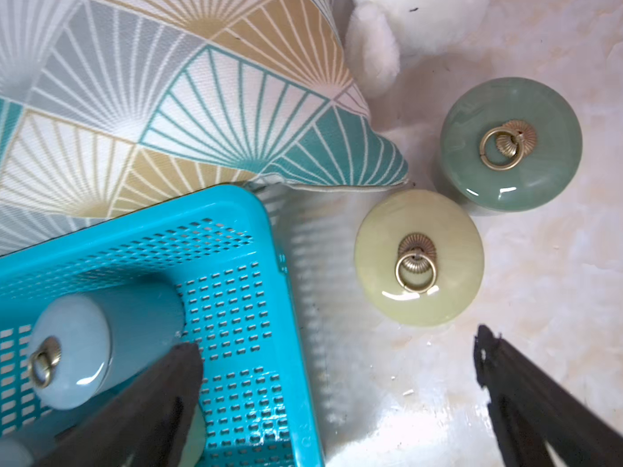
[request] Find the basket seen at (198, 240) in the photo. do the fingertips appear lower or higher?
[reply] The fingertips are lower in the photo.
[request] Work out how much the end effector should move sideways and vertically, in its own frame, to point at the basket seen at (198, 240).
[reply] It's 11.7 cm to the left and 5.7 cm down in the gripper's frame.
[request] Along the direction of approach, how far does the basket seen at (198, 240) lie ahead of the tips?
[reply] 14.7 cm more.
